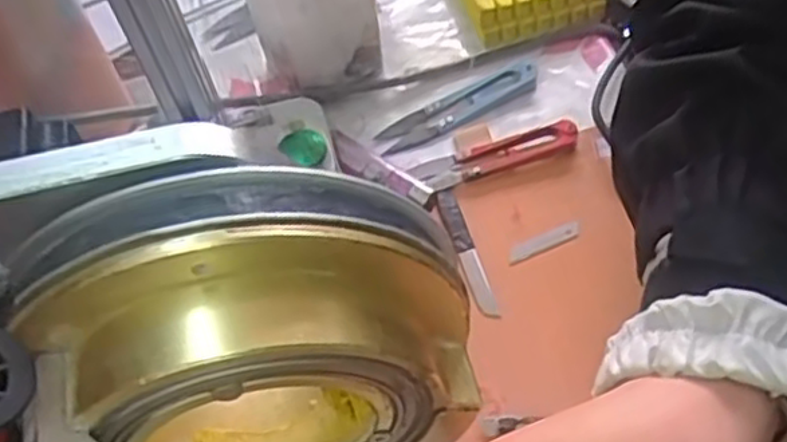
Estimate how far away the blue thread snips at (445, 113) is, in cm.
45.7
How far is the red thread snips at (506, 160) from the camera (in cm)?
43.6
